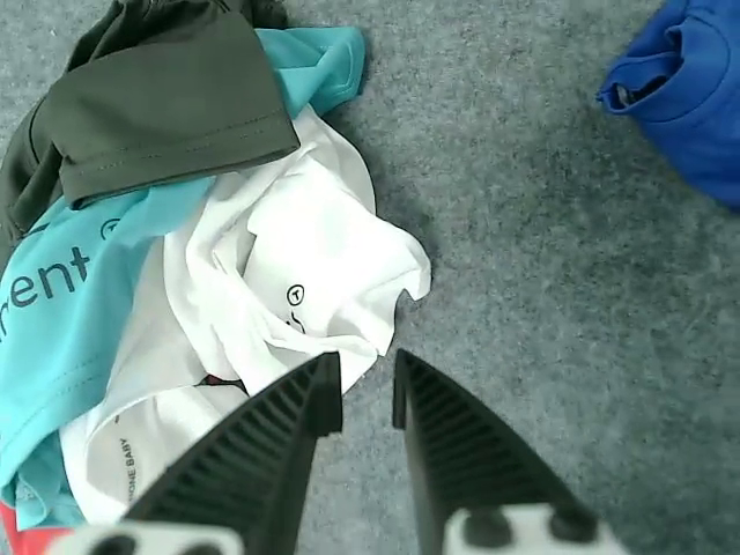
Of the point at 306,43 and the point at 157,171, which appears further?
the point at 306,43

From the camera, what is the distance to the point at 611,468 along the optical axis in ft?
0.838

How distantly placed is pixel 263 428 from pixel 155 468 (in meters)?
0.159

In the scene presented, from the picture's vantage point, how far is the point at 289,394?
113 mm

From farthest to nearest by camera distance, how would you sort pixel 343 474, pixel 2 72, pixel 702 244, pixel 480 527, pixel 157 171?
pixel 2 72 > pixel 343 474 > pixel 702 244 > pixel 157 171 > pixel 480 527

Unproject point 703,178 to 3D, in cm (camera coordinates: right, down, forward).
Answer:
(15.9, -4.7, 24.8)

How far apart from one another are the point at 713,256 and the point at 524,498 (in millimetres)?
225

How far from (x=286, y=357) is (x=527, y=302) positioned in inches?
5.01

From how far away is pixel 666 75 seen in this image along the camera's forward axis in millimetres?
231

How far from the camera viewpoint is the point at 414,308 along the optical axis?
28.2cm

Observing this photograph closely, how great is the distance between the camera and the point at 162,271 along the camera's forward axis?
9.39 inches

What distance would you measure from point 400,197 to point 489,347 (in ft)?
0.309

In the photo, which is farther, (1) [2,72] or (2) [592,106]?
(1) [2,72]

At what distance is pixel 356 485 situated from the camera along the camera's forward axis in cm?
28.2

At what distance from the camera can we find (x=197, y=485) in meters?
0.088

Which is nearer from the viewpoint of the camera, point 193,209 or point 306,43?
point 193,209

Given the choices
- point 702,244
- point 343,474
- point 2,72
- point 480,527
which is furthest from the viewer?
point 2,72

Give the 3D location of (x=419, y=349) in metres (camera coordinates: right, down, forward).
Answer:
(0.028, 0.038, 0.279)

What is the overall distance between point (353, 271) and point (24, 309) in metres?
0.139

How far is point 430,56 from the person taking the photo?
11.42 inches

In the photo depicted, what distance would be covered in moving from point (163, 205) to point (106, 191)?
2.3 cm

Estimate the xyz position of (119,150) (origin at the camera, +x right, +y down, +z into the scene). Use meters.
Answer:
(-0.106, -0.055, 0.225)

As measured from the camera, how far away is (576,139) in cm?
27.0
